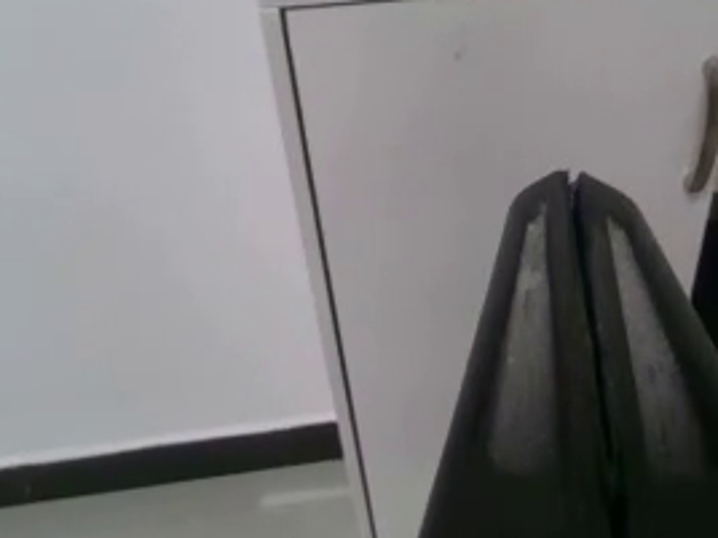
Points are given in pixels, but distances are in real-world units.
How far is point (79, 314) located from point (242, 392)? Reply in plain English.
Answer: ~22 centimeters
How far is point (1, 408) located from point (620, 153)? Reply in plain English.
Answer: ~85 centimeters
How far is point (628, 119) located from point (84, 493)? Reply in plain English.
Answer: ~95 centimeters
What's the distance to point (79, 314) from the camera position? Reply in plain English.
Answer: I'd estimate 102 centimeters.
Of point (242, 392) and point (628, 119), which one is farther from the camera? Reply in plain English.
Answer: Point (242, 392) is the more distant one.
